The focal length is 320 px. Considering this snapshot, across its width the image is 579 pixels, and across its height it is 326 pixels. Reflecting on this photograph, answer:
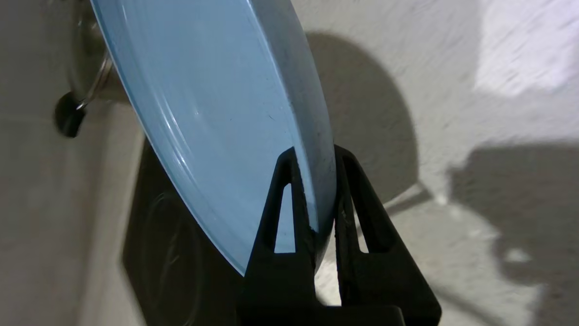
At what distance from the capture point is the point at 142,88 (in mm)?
238

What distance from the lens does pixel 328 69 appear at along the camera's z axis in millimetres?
266

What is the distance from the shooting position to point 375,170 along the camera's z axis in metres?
0.227

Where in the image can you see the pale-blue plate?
[211, 96]

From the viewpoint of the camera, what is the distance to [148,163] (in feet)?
1.728

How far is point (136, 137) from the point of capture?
56.3 centimetres

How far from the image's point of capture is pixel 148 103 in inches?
9.53
